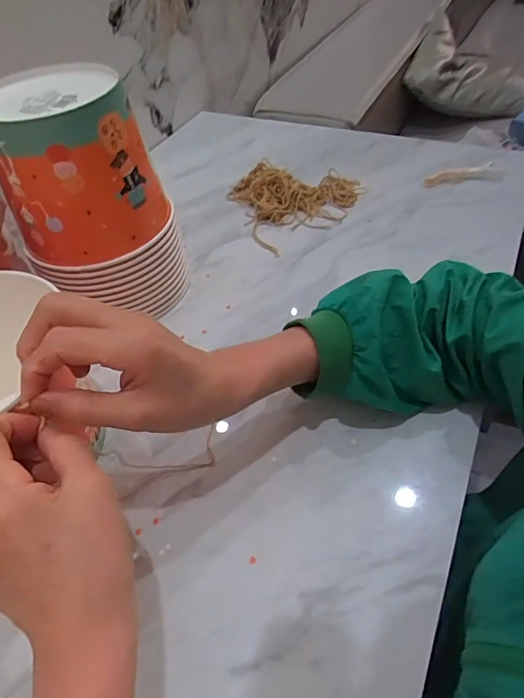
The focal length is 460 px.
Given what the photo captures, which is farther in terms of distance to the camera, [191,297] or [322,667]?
[191,297]

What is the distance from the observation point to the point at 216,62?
3.001 feet

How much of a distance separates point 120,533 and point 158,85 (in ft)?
2.520

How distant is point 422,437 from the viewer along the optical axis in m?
0.400

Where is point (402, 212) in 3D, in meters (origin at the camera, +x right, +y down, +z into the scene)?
(0.189, -0.184, 0.623)

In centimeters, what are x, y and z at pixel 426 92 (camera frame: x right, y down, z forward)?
(42.8, -66.9, 120.8)

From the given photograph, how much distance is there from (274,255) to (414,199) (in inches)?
8.87

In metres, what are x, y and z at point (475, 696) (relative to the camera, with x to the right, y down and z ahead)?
(0.115, 0.187, 0.250)

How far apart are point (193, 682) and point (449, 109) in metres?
1.374

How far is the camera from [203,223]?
25.22 inches

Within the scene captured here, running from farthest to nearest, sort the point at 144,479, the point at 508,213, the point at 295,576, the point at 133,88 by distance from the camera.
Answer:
1. the point at 133,88
2. the point at 508,213
3. the point at 144,479
4. the point at 295,576

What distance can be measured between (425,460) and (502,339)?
0.383 feet

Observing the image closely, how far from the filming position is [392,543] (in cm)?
34.4

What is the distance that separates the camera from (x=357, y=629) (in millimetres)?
310

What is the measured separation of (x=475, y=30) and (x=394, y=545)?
1.964 meters

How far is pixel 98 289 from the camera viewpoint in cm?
47.1

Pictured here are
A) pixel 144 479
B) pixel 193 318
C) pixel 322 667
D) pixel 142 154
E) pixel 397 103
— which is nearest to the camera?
pixel 322 667

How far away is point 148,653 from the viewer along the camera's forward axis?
0.309m

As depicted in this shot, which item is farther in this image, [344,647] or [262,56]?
[262,56]

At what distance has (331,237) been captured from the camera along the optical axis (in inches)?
23.58

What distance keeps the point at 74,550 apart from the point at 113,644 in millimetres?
47

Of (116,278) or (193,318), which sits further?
(193,318)

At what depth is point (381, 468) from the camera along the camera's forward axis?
38.4cm
